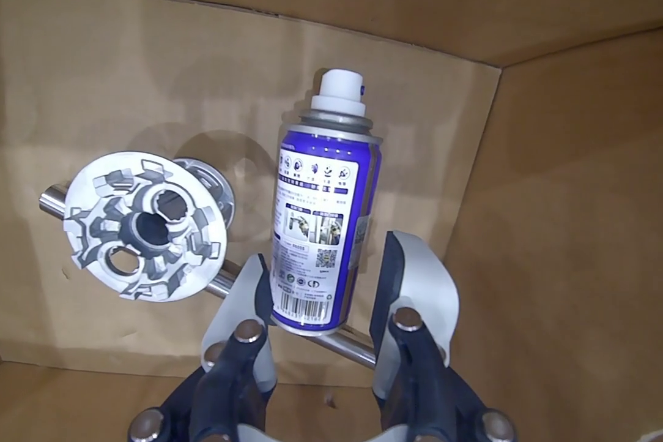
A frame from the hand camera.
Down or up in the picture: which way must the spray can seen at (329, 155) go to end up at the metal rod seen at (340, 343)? Down.
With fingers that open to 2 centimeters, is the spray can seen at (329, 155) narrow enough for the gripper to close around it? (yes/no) No.
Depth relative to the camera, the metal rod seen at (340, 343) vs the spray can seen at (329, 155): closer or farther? Farther.
